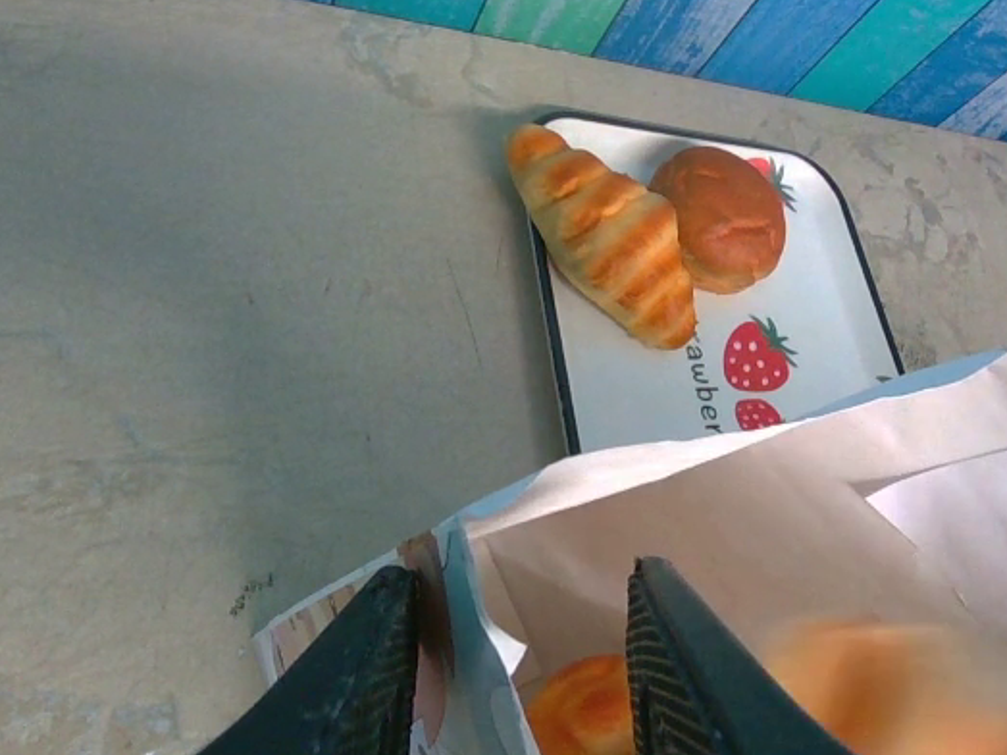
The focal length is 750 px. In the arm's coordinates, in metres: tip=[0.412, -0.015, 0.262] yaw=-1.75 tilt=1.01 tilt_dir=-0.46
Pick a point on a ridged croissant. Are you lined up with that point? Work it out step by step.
Ridged croissant: pixel (603, 232)
Spot straight below the gripper: (280, 685)
Error right in the image ≈ 0.130 m
Error up in the image ≈ 0.219 m
Image right, in the arm's axes = (cos(yaw), sin(yaw)) = (cos(-1.75), sin(-1.75)) = (-0.178, -0.984)
Image up, in the arm's axes = (-sin(yaw), cos(yaw)) = (0.984, -0.178)
Move = error right · image right + error up · image up = 0.130 · (-0.178, -0.984) + 0.219 · (0.984, -0.178) = (0.192, -0.167) m
Goal = tip + move = (0.412, -0.015) + (0.192, -0.167) = (0.604, -0.182) m
Distance to move = √(0.192² + (-0.167)²) = 0.254 m
Lined up (within 0.02 m)? 0.254 ≥ 0.02, so no
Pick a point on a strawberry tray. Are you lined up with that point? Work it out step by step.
Strawberry tray: pixel (651, 397)
Spot straight below the gripper: (280, 685)
Error right in the image ≈ 0.185 m
Error up in the image ≈ 0.152 m
Image right, in the arm's axes = (cos(yaw), sin(yaw)) = (cos(-1.75), sin(-1.75)) = (-0.178, -0.984)
Image up, in the arm's axes = (-sin(yaw), cos(yaw)) = (0.984, -0.178)
Move = error right · image right + error up · image up = 0.185 · (-0.178, -0.984) + 0.152 · (0.984, -0.178) = (0.117, -0.209) m
Goal = tip + move = (0.412, -0.015) + (0.117, -0.209) = (0.529, -0.224) m
Distance to move = √(0.117² + (-0.209)²) = 0.240 m
Lined up (within 0.02 m)? 0.240 ≥ 0.02, so no
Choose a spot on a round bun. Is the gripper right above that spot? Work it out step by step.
Round bun: pixel (717, 216)
Spot straight below the gripper: (280, 685)
Error right in the image ≈ 0.210 m
Error up in the image ≈ 0.255 m
Image right, in the arm's axes = (cos(yaw), sin(yaw)) = (cos(-1.75), sin(-1.75)) = (-0.178, -0.984)
Image up, in the arm's axes = (-sin(yaw), cos(yaw)) = (0.984, -0.178)
Move = error right · image right + error up · image up = 0.210 · (-0.178, -0.984) + 0.255 · (0.984, -0.178) = (0.214, -0.252) m
Goal = tip + move = (0.412, -0.015) + (0.214, -0.252) = (0.626, -0.267) m
Distance to move = √(0.214² + (-0.252)²) = 0.331 m
Lined up (within 0.02 m)? 0.331 ≥ 0.02, so no
